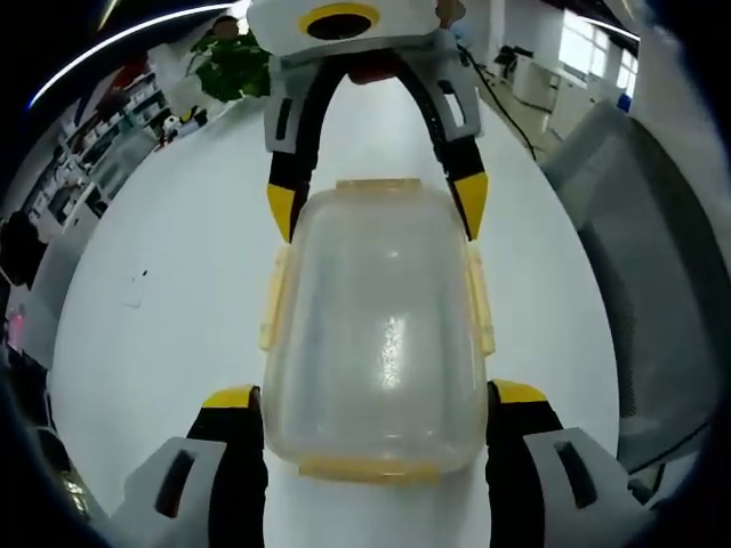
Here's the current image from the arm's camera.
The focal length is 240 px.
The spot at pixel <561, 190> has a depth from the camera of 27 centimeters.
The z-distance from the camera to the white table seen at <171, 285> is 23 centimeters.
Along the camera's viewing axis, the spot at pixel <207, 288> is 22 centimeters out.
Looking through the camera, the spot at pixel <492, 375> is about 16 centimeters away.
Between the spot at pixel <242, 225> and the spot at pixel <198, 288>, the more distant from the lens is the spot at pixel <242, 225>.
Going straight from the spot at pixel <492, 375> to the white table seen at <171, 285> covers 35 centimeters.
